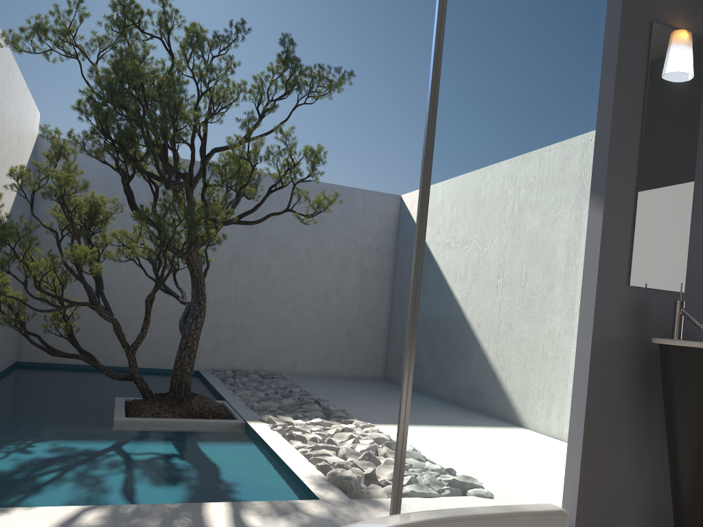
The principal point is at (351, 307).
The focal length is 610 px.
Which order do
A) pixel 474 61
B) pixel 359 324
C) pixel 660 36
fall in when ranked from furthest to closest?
1. pixel 359 324
2. pixel 660 36
3. pixel 474 61

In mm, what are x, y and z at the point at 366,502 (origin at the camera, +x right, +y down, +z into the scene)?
(76, 1002, 3117)

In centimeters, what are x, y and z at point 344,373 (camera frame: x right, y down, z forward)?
(-10, 96, 879)

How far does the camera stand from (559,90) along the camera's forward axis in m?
2.87

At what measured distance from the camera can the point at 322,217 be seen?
28.2ft

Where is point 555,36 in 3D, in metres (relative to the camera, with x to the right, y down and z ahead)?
(0.96, -1.28, 2.86)

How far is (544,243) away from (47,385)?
5.22 m

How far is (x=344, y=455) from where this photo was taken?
4012 millimetres

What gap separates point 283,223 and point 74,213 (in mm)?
3824

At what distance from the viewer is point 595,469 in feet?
9.40

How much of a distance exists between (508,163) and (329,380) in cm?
585

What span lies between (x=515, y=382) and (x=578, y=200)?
3.07 feet

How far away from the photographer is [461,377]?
2727mm

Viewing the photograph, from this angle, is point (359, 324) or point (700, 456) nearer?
point (700, 456)

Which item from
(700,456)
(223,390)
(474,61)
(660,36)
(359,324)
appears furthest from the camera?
(359,324)

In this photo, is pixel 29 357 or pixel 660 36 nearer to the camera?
pixel 660 36

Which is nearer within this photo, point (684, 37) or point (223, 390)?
point (684, 37)

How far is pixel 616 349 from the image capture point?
2.89 metres

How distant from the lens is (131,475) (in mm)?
3365

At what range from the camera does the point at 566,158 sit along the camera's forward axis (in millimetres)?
2898

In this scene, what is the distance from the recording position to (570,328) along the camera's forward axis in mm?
2936

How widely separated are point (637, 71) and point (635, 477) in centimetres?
196

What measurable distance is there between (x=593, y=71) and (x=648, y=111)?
0.32m
